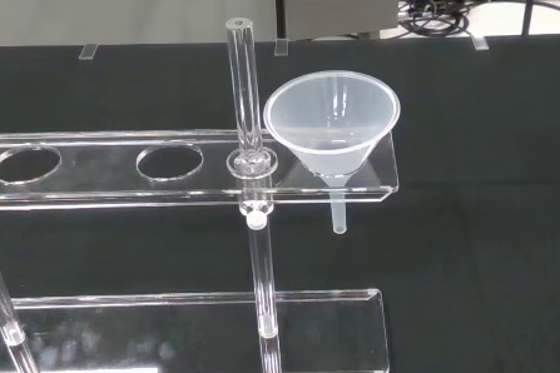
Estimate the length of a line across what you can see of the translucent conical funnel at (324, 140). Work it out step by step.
Actual size ≈ 7.5 cm
Edges: (263, 111), (367, 161)
Size in the image = √((367 − 263)² + (161 − 111)²) = 115 px
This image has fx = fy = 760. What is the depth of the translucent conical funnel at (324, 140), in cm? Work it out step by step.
Distance from the camera = focal length × actual size / size in the image = 760 × 7.5 / 115 = 49.6 cm
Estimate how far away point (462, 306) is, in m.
0.67
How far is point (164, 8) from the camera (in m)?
1.75
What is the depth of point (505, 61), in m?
1.01
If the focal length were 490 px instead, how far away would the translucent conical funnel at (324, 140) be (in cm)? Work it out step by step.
Distance from the camera = focal length × actual size / size in the image = 490 × 7.5 / 115 = 32.0 cm
